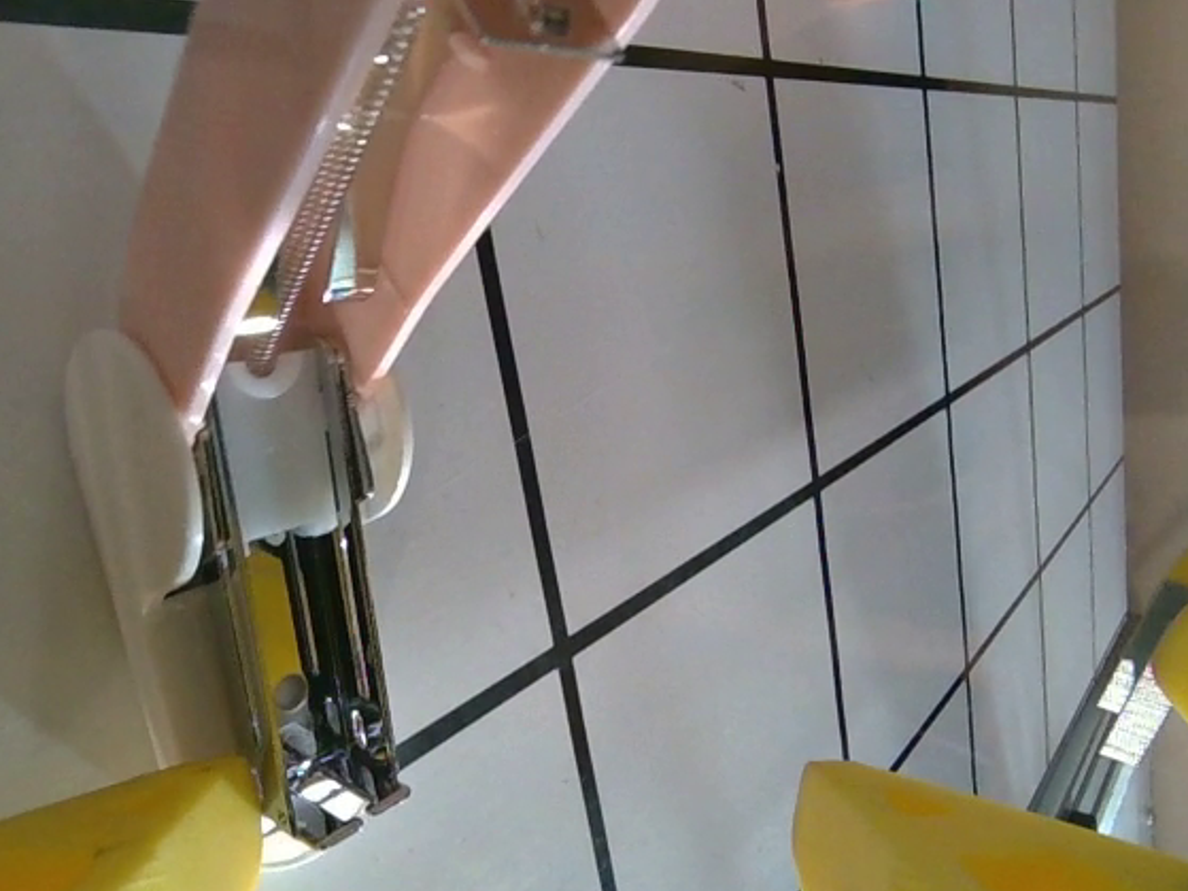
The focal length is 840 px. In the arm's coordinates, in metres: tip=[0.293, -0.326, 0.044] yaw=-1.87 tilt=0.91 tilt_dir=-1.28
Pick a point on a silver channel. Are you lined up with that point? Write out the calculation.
Silver channel: at (317, 619)
Spot straight below the gripper: (350, 738)
Error right in the image: about -0.018 m
Error up in the image: about 0.021 m
Image right, in the arm's axes = (cos(yaw), sin(yaw)) = (cos(-1.87), sin(-1.87)) = (-0.295, -0.956)
Image up, in the arm's axes = (-sin(yaw), cos(yaw)) = (0.956, -0.295)
Move = error right * image right + error up * image up = -0.018 * (-0.295, -0.956) + 0.021 * (0.956, -0.295) = (0.025, 0.011) m
Goal = tip + move = (0.293, -0.326) + (0.025, 0.011) = (0.318, -0.315) m
Length of the move = sqrt(0.025^2 + 0.011^2) = 0.027 m
Lined up (within 0.02 m)? 0.027 >= 0.02, so no
